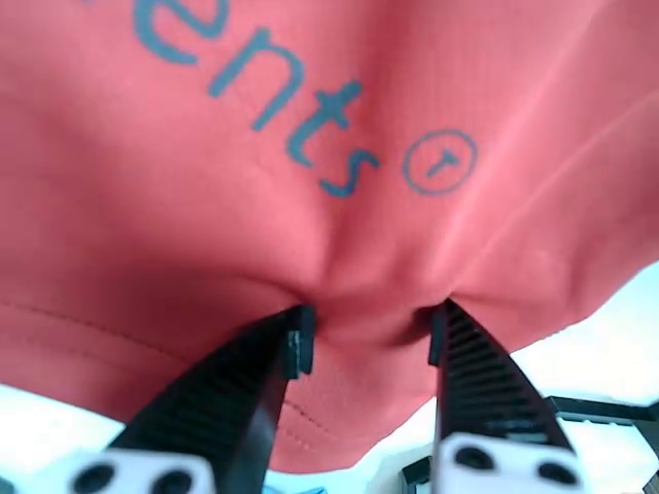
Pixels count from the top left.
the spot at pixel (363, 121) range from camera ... 0.091 m.
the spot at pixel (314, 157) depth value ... 0.096 m.
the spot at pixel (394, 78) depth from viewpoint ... 0.085 m.
